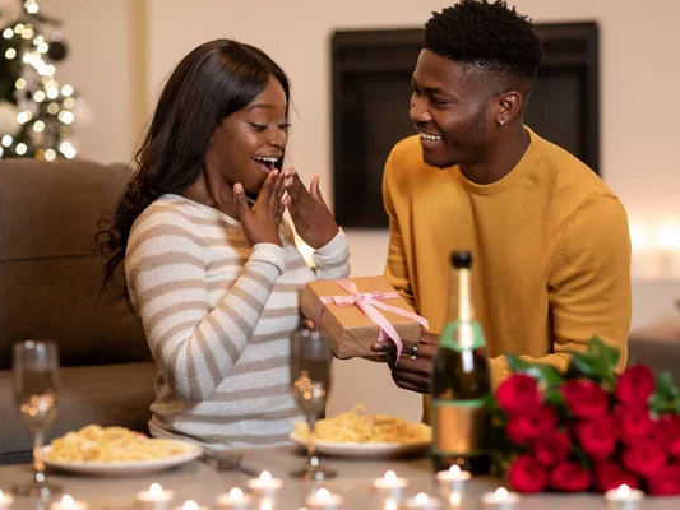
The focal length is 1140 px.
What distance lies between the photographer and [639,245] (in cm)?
565

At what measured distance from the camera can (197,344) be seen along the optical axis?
6.27 ft

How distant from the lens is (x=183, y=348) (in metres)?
1.92

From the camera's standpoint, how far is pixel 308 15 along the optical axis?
5.98 m

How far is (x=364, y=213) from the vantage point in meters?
6.04

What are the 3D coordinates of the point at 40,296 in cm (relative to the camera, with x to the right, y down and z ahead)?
(-84, 12, 322)

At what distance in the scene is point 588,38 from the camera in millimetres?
5621

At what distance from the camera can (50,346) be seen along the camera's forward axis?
1.47m

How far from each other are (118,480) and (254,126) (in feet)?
2.86

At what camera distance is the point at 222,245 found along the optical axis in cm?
215

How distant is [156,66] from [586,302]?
430cm

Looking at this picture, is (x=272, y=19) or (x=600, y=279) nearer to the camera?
(x=600, y=279)

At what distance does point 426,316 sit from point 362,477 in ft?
3.19

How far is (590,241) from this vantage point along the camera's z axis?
2.31m

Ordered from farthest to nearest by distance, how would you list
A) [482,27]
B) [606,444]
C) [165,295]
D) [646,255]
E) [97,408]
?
[646,255]
[97,408]
[482,27]
[165,295]
[606,444]

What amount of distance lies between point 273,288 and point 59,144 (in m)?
3.86

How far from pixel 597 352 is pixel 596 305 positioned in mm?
864

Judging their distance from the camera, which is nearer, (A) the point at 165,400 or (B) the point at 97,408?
(A) the point at 165,400

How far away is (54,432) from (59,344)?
0.57m

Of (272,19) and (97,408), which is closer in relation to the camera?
(97,408)

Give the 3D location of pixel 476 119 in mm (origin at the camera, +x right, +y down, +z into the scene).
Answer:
(282, -281, 2361)

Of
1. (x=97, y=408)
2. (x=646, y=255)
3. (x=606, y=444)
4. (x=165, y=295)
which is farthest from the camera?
(x=646, y=255)

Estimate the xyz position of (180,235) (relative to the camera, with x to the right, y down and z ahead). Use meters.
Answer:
(-0.29, -0.04, 2.07)
